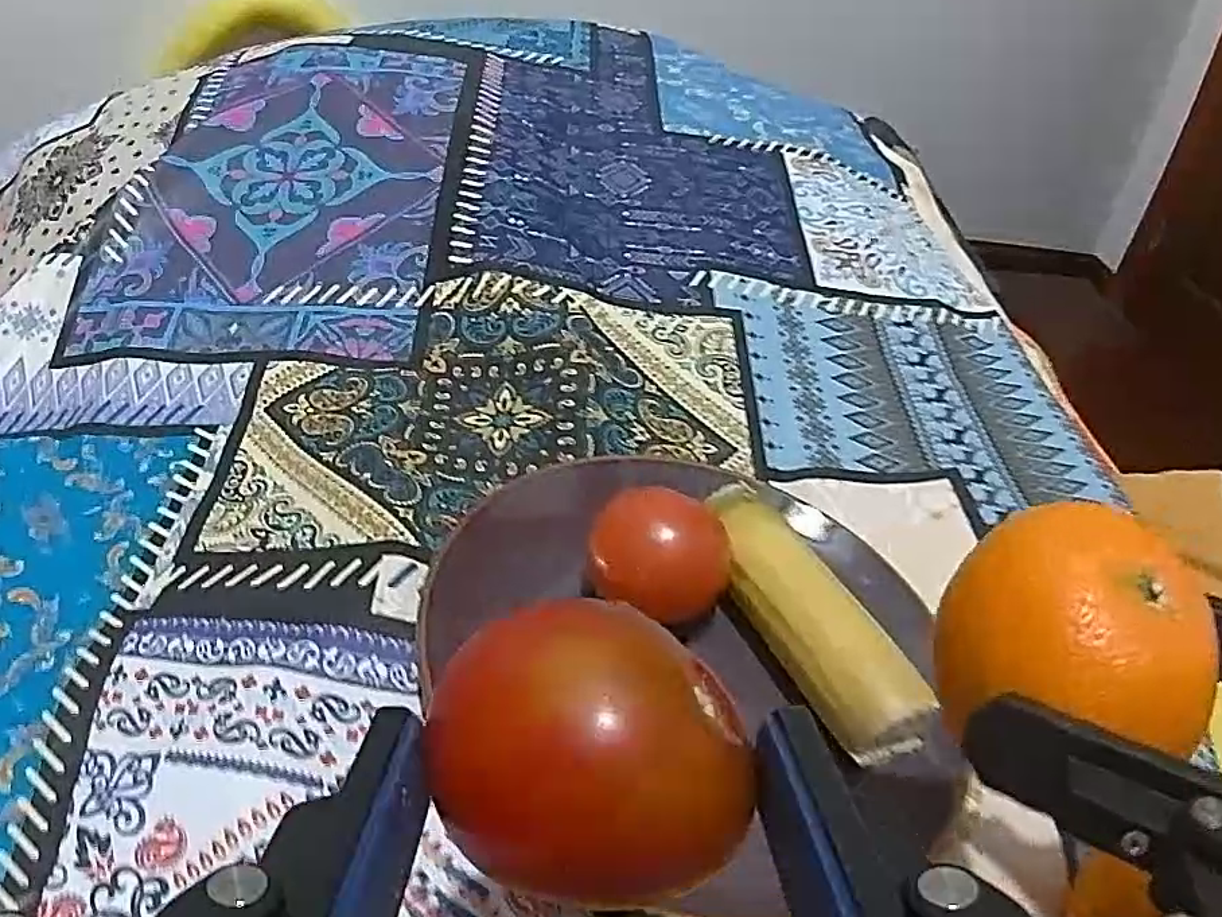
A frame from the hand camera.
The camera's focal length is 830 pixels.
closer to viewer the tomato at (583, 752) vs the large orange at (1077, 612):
tomato
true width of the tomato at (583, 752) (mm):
43
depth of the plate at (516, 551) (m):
0.289
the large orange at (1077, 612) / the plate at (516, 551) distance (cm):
19.7
